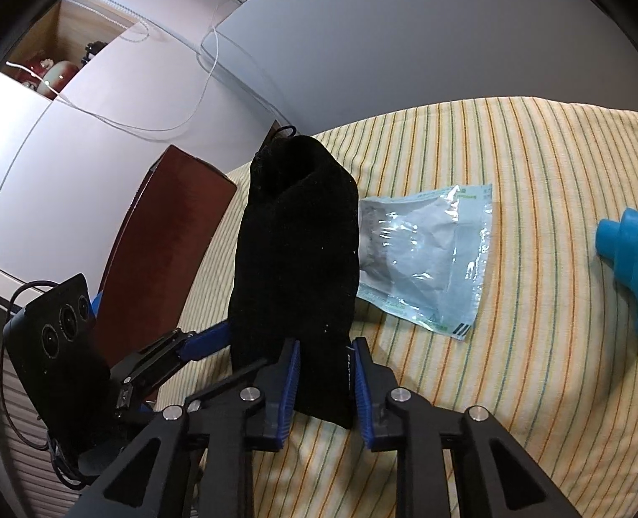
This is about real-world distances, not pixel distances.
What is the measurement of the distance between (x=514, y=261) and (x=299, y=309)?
0.100 m

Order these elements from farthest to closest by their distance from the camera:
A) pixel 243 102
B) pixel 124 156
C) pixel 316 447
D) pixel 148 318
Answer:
pixel 243 102, pixel 124 156, pixel 148 318, pixel 316 447

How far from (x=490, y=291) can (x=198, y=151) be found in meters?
0.572

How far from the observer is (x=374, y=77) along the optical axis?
44.9 cm

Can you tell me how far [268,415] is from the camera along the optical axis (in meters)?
0.065

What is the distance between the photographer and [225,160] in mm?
540

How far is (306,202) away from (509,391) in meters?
0.121

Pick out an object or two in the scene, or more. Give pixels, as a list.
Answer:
- clear plastic packet [424, 256]
- blue collapsible funnel [633, 256]

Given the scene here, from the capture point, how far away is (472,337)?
0.092 metres

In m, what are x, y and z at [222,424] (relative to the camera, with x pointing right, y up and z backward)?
(-0.028, -0.046, -0.058)

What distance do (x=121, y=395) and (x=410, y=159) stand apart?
0.232 meters

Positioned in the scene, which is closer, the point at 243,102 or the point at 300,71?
the point at 300,71

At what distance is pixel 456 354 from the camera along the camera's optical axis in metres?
0.094

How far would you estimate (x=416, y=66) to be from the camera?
0.386 meters

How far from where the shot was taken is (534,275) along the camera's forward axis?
0.273ft

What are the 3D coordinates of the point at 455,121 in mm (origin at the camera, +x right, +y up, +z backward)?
(89, 93, -138)

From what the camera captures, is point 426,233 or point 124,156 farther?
point 124,156

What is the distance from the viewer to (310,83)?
51.1 centimetres
